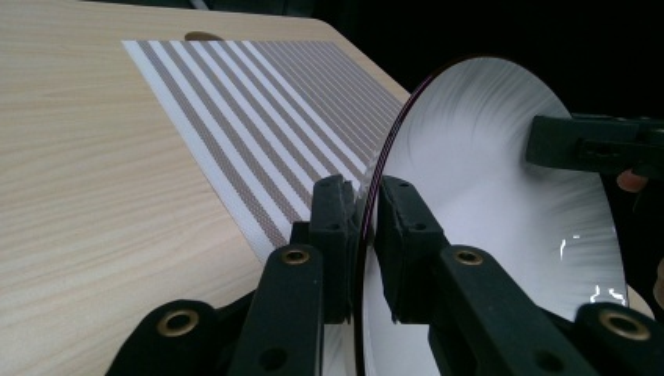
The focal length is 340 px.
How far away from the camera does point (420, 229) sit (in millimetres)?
79

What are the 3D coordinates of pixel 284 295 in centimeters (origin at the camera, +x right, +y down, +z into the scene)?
(-0.9, 1.9, 6.1)

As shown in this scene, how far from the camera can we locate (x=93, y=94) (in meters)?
0.283

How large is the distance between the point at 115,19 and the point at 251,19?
18.0cm

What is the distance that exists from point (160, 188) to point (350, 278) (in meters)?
0.207

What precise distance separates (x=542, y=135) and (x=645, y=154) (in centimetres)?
4.0

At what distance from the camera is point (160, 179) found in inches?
9.79

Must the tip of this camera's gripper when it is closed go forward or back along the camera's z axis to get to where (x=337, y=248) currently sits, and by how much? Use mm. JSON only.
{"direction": "back", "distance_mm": 35}

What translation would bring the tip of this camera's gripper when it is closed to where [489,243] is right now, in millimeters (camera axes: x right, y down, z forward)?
(76, 23, 72)

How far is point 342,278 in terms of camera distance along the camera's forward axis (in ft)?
0.257

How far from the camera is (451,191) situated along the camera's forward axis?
0.172 metres

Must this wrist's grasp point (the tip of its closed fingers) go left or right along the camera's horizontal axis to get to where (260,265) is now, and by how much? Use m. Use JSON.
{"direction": "left", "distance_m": 0.058}

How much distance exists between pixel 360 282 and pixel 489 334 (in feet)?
0.113

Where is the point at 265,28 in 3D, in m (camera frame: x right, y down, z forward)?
(-0.095, -0.228, 0.484)

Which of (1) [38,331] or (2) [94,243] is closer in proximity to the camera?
(1) [38,331]

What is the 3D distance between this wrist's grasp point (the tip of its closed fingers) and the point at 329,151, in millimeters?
233

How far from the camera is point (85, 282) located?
0.186 meters

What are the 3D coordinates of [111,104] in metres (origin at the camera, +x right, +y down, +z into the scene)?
(-0.184, -0.071, 0.283)

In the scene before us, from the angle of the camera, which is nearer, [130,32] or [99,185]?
[99,185]

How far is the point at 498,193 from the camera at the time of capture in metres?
0.187

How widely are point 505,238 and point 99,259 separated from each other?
0.233 m

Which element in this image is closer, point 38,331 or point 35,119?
point 38,331

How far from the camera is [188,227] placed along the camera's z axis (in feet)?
0.755

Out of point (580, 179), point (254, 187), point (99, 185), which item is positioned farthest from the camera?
point (254, 187)

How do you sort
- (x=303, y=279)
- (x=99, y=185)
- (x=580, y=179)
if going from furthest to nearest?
1. (x=99, y=185)
2. (x=580, y=179)
3. (x=303, y=279)

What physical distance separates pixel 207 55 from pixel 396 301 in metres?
0.383

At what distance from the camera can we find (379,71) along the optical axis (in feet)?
1.713
